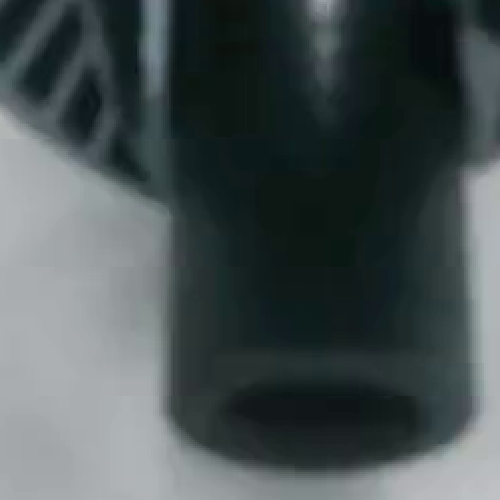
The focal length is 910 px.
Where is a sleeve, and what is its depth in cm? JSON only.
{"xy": [322, 272], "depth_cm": 11.2}
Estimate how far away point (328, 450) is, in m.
0.135
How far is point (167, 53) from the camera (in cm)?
12.8
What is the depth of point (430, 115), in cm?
12.1
